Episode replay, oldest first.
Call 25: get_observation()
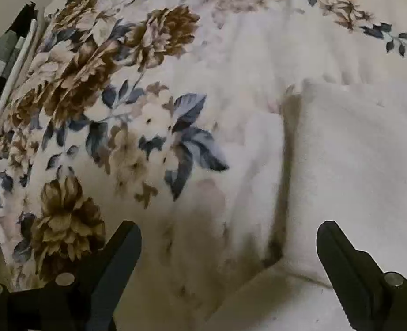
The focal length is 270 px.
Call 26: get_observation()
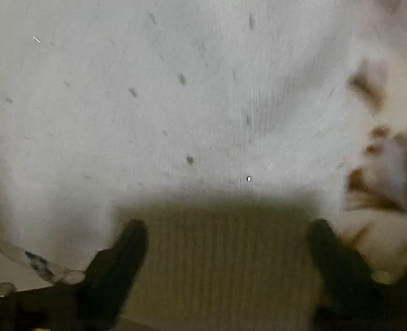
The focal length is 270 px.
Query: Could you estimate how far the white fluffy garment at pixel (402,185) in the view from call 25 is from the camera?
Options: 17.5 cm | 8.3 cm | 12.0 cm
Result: 17.5 cm
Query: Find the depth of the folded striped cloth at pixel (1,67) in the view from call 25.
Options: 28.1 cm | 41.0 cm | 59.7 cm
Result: 41.0 cm
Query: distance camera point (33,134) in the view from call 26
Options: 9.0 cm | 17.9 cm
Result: 17.9 cm
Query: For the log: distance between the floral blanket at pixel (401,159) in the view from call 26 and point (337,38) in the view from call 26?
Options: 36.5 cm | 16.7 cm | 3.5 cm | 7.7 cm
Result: 7.7 cm
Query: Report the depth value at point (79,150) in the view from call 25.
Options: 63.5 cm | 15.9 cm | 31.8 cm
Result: 31.8 cm
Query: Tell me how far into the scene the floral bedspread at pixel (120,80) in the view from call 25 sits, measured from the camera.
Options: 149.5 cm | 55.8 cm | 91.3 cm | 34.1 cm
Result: 34.1 cm
